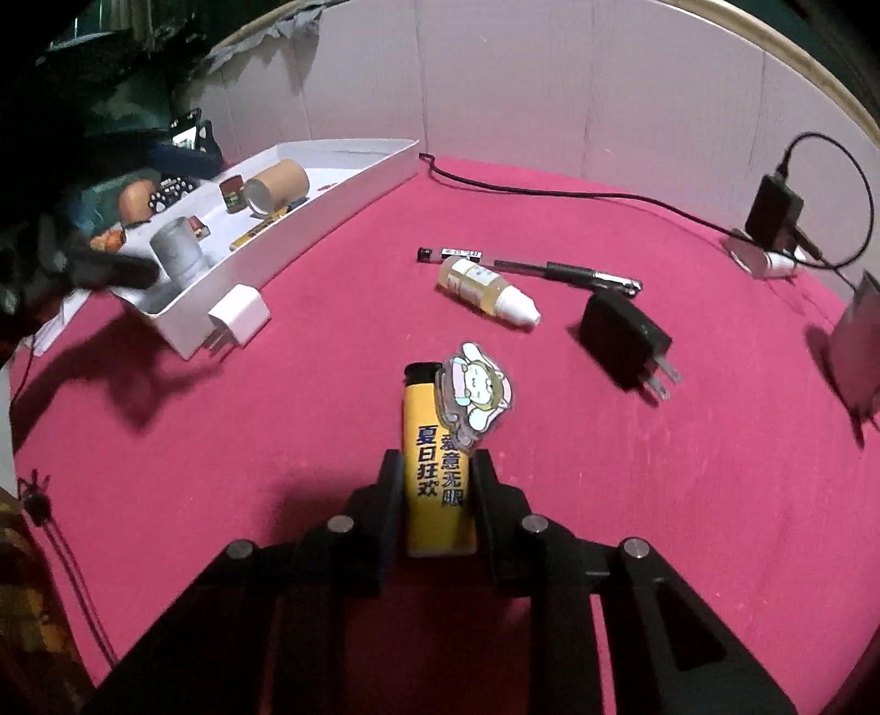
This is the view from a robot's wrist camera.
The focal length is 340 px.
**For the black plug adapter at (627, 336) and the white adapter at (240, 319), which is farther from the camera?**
white adapter

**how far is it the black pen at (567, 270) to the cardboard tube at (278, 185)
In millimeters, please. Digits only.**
263

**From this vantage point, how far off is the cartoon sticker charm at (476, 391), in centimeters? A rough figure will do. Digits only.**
13

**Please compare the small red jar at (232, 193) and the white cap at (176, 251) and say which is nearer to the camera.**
white cap

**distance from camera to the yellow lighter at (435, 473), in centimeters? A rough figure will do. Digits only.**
11

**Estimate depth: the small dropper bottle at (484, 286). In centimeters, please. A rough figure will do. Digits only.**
17

